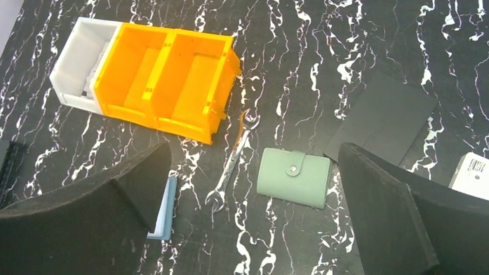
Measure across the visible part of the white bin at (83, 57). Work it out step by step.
Real span: about 18.3 cm
Edges: (73, 106), (92, 19)
Span in pixels = sqrt((92 - 73)^2 + (106 - 19)^2) = 89 px
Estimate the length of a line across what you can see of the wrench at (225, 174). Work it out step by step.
Real span: about 16.3 cm
Edges: (212, 206), (250, 117)
Span in pixels = sqrt((250 - 212)^2 + (206 - 117)^2) = 97 px
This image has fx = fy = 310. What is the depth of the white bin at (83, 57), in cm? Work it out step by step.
Distance from the camera = focal length * real span / span in pixels = 310 * 18.3 / 89 = 63.7 cm
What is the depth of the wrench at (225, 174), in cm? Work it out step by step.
Distance from the camera = focal length * real span / span in pixels = 310 * 16.3 / 97 = 52.1 cm
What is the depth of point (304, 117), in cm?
51.5
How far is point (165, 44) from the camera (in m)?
0.545
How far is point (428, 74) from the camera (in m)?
0.484
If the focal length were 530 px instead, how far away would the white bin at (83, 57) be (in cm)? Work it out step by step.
Distance from the camera = focal length * real span / span in pixels = 530 * 18.3 / 89 = 109.0 cm
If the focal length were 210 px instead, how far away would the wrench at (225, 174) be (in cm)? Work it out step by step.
Distance from the camera = focal length * real span / span in pixels = 210 * 16.3 / 97 = 35.3 cm
